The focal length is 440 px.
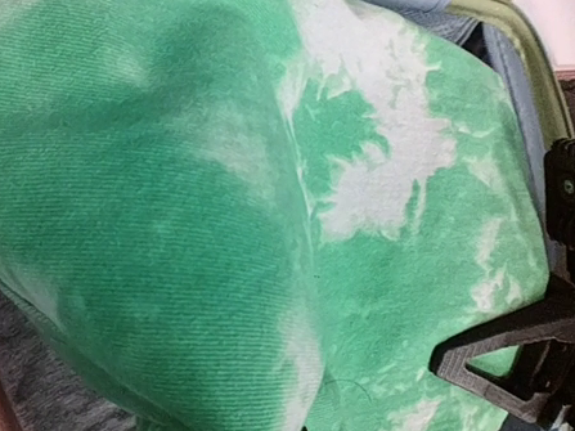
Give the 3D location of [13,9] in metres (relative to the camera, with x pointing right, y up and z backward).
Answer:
(-0.052, 0.041, -0.067)

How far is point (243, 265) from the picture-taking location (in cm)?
7.1

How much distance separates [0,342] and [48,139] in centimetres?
14.0

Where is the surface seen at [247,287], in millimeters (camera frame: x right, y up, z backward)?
(-6, -12, -70)

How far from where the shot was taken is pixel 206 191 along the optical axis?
0.072 m

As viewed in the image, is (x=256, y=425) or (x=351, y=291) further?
(x=351, y=291)

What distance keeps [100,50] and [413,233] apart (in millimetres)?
129

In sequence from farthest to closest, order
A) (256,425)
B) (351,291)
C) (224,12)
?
1. (351,291)
2. (224,12)
3. (256,425)

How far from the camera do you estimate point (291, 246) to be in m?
0.080

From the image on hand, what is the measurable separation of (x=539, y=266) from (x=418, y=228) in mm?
70

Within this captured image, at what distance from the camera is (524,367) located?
0.189 metres

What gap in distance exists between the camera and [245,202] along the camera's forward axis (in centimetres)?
7.5

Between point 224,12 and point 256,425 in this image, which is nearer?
point 256,425

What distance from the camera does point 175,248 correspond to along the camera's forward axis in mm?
68

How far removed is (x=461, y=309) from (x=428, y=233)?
0.035 meters

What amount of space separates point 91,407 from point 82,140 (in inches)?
6.16

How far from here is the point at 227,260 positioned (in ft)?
0.230

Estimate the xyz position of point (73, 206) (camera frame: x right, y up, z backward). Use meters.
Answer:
(-0.036, 0.002, -0.068)

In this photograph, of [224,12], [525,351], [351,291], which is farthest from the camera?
[525,351]

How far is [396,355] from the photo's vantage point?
0.532 ft

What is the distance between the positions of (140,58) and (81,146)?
0.068 ft

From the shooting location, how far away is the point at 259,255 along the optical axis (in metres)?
0.073

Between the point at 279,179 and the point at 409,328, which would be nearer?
the point at 279,179
